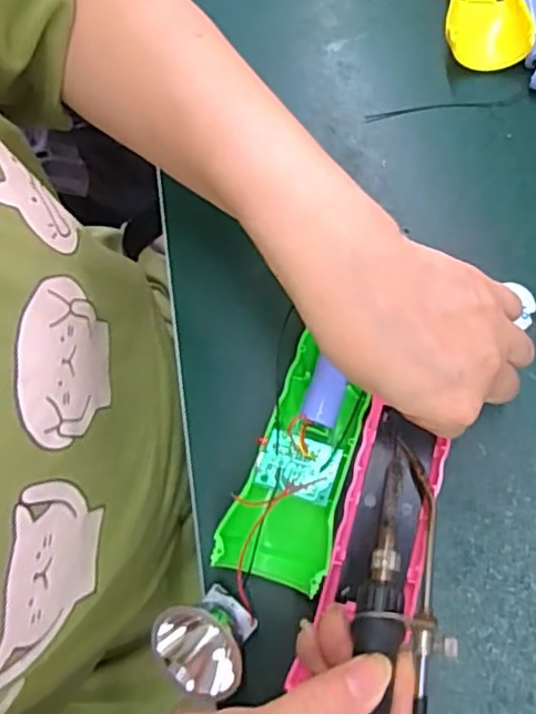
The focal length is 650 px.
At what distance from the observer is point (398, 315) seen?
235mm

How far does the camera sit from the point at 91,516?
0.270 m

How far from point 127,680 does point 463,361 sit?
10.56 inches

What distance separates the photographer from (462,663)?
1.035 ft

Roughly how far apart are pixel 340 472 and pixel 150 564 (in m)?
0.105

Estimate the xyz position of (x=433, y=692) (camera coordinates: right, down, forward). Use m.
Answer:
(0.080, 0.152, 0.316)

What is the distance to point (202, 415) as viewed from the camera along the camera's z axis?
0.350m

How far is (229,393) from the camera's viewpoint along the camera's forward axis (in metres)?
0.351

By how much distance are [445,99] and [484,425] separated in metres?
0.192

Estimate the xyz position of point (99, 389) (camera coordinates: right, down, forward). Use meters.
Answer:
(-0.059, 0.009, 0.268)

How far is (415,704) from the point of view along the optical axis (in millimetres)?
255

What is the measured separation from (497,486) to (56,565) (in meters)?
0.198

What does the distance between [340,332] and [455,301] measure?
0.048 m

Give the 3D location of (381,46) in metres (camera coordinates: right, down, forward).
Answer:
(0.070, -0.192, 0.371)

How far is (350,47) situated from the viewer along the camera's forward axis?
37.4 centimetres

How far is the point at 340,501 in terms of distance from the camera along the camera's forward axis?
0.313 metres

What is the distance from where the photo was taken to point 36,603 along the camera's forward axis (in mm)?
243
